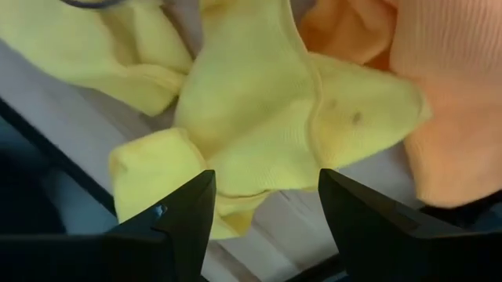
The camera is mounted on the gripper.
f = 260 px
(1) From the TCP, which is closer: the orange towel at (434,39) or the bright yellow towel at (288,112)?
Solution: the bright yellow towel
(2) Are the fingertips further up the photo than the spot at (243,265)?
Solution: yes
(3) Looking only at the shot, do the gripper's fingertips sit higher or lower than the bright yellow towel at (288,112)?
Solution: lower
